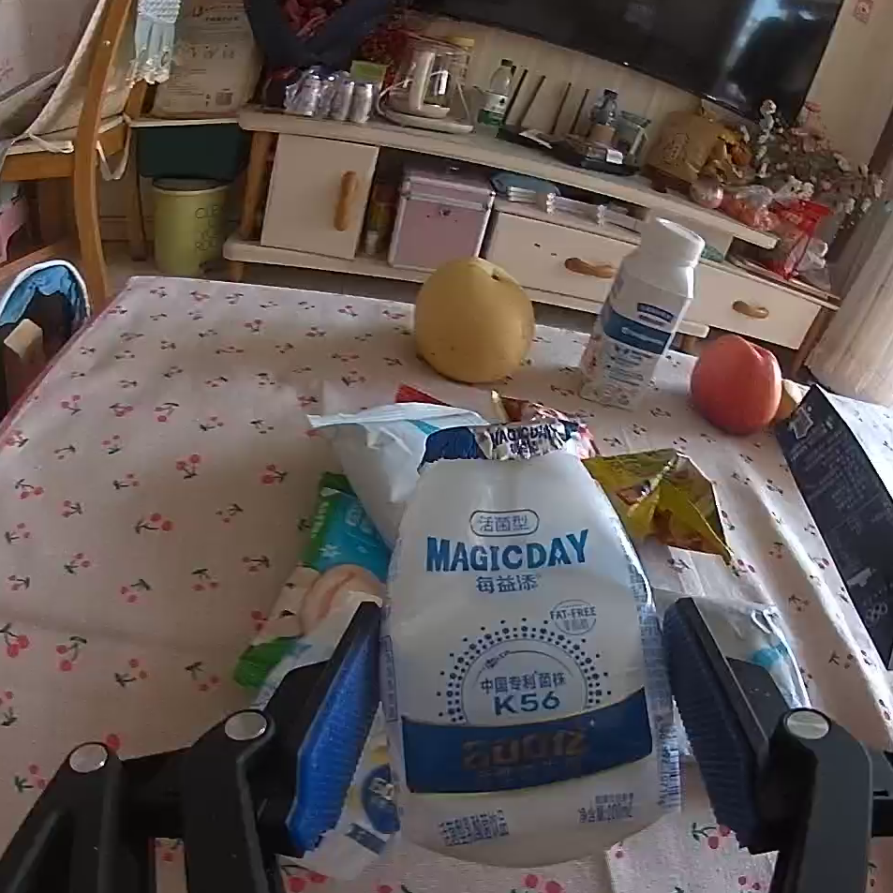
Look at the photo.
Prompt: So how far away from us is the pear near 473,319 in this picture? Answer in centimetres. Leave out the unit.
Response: 34.5

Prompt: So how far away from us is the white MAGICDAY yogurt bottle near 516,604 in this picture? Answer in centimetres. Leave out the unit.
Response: 10.7

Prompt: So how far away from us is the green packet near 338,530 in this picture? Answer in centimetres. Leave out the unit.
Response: 22.8

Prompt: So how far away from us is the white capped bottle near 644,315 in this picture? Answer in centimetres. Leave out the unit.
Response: 37.1

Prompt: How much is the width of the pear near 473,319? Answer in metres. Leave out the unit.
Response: 0.078

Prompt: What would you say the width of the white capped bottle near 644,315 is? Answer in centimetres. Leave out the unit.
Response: 5.4

